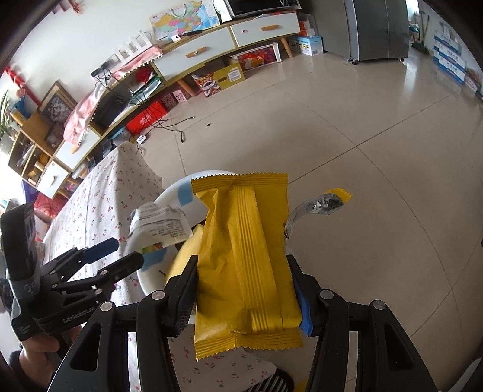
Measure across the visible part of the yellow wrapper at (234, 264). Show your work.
Actual size: about 5.0 cm
Edges: (197, 268), (286, 259)
Size in pixels = sqrt((286 - 197)^2 + (268 - 259)^2) = 89 px
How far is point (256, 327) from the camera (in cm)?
7.2
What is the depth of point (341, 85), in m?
0.700
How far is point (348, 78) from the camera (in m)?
0.714
